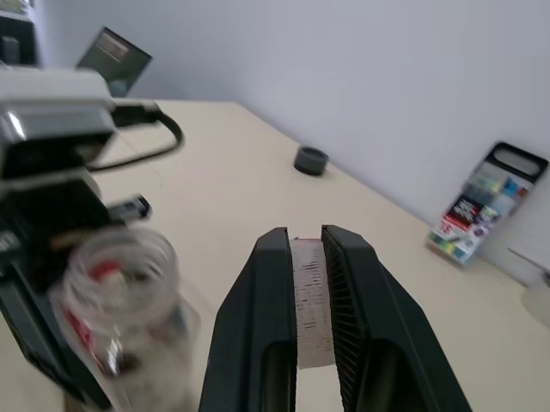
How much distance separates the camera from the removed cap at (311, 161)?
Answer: roughly 0.66 metres
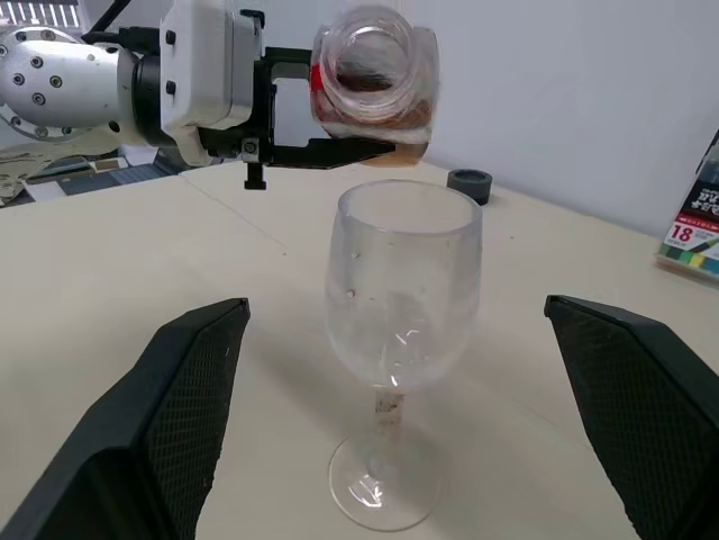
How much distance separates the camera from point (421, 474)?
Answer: roughly 0.27 metres
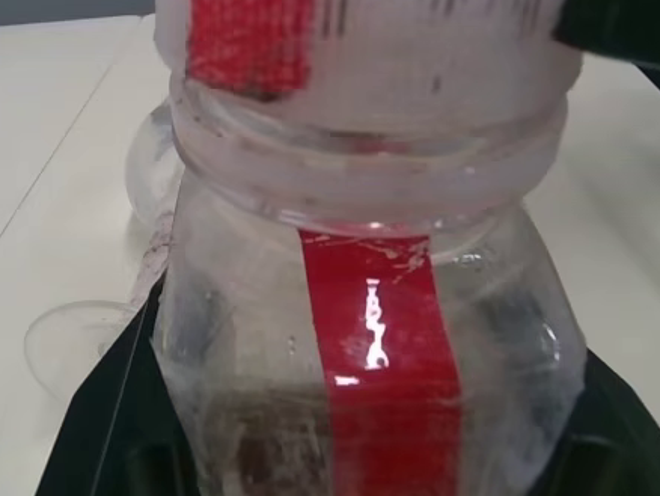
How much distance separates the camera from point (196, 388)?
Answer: roughly 0.06 metres
